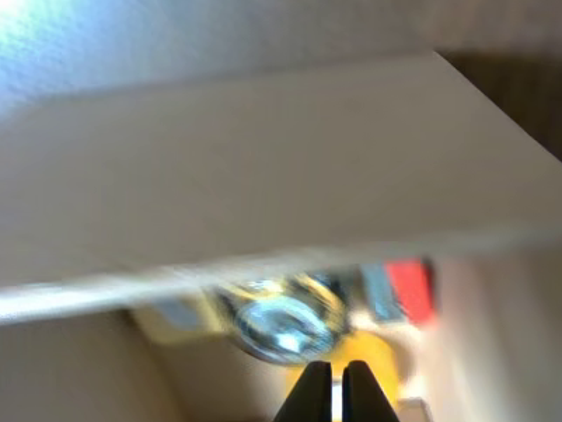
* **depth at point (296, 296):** 0.173 m
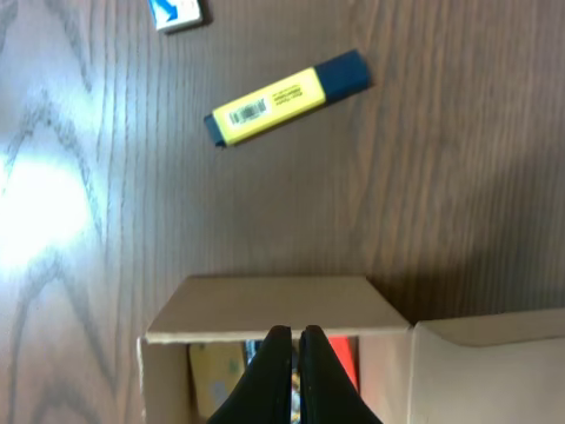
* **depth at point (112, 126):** 0.271 m
